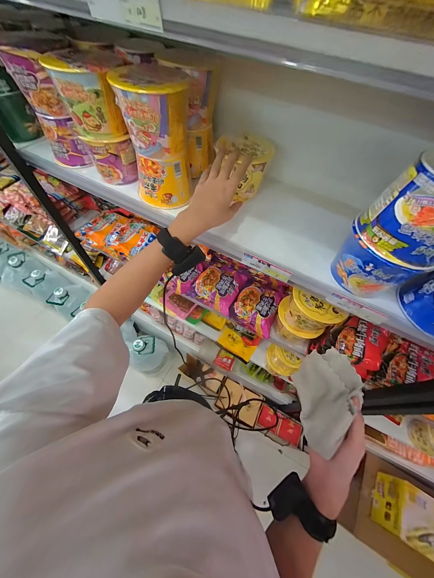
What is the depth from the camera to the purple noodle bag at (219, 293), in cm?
67.1
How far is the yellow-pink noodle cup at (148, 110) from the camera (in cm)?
39.1
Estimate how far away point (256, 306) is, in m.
0.62
